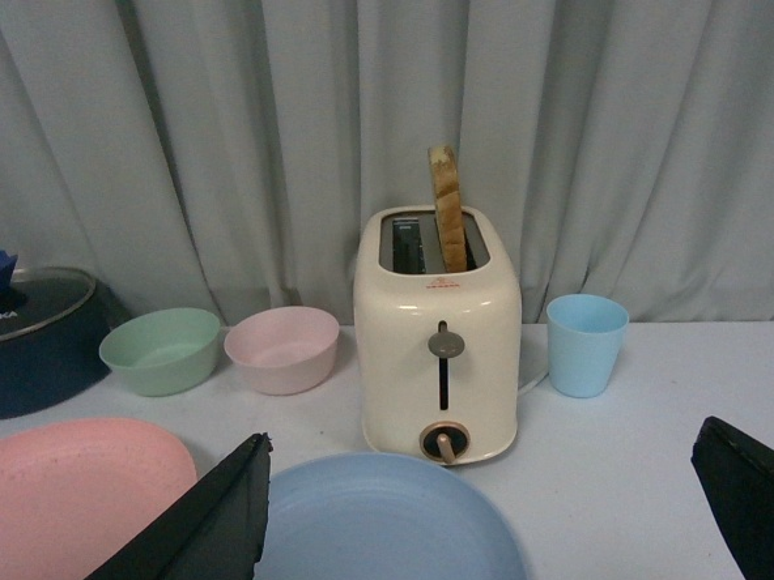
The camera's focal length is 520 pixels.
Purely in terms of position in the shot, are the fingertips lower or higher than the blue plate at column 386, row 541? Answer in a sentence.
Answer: In the shot, the fingertips appear higher than the blue plate at column 386, row 541.
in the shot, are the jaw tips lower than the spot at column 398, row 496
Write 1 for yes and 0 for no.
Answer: 0.
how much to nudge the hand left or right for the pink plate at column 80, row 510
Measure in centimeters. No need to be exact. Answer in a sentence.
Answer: The left/right gap between the gripper fingers and the pink plate at column 80, row 510 measures 27 cm left.
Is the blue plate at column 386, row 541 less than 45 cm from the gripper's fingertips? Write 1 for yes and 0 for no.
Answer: 1
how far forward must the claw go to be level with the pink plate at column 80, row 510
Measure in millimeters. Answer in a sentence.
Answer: To be level with the pink plate at column 80, row 510, the gripper must still advance 197 mm.
